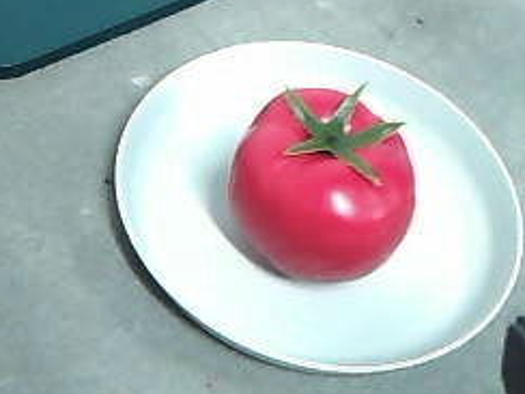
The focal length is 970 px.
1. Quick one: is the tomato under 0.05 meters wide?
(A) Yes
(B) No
(B) No
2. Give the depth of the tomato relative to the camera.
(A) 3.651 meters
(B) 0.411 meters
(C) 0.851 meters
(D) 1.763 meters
(B) 0.411 meters
